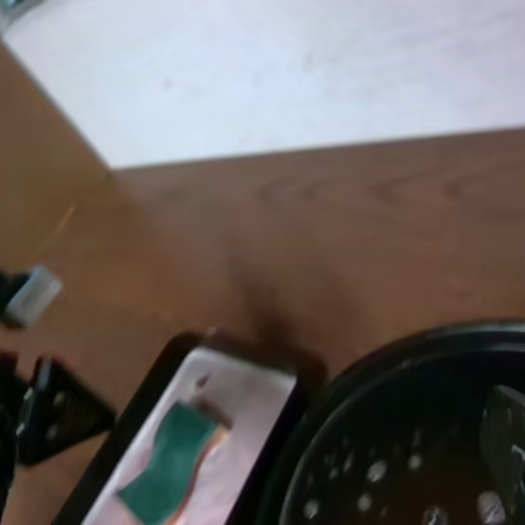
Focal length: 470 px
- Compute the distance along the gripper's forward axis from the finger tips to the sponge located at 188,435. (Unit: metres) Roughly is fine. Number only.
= 0.29
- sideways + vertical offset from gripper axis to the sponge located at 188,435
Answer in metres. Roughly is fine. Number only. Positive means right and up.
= [-0.05, -0.29]
